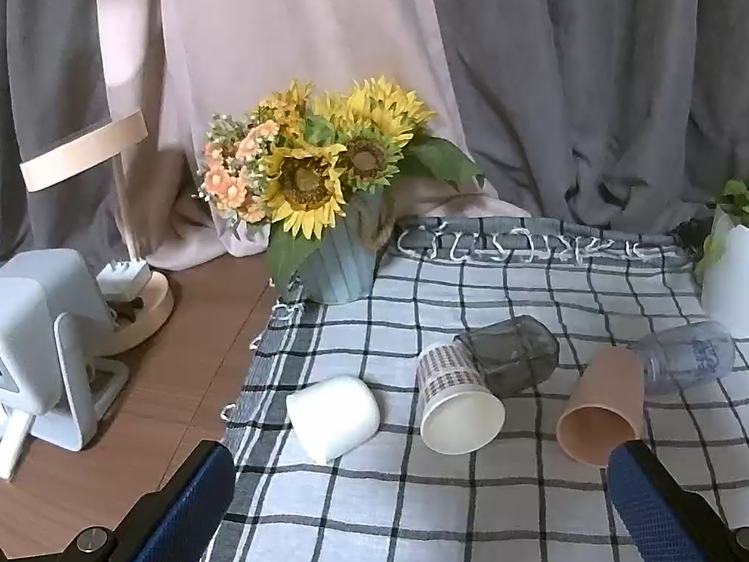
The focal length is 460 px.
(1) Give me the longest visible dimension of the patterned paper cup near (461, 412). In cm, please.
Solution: About 10.5cm, I think.
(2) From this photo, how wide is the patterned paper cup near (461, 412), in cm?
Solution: 5.9cm wide.
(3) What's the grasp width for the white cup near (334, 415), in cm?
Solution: My estimate is 7.5cm.
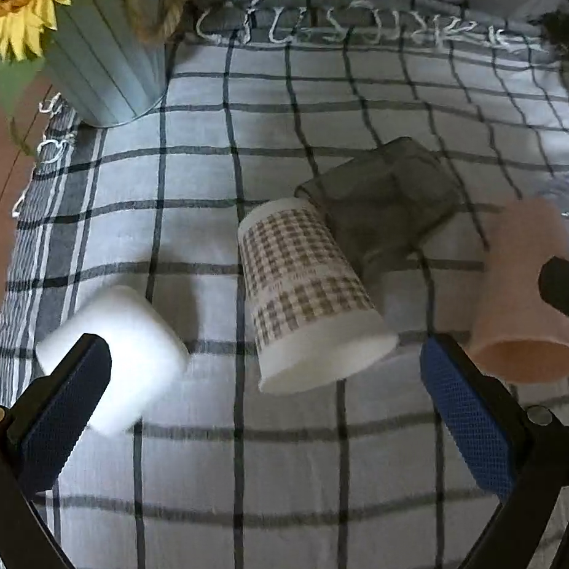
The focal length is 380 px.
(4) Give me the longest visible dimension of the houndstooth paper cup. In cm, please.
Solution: About 10.3cm, I think.
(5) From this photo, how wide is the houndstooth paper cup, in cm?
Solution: 5.7cm wide.
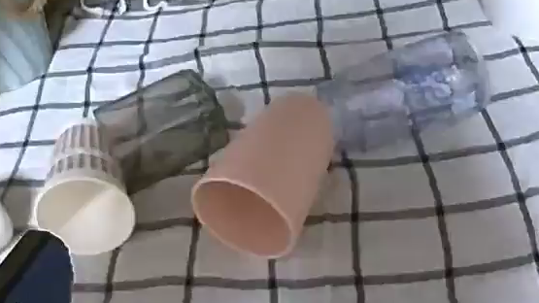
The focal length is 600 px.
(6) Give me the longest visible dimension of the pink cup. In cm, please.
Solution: About 11.9cm, I think.
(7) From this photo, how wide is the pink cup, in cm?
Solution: 6.6cm wide.
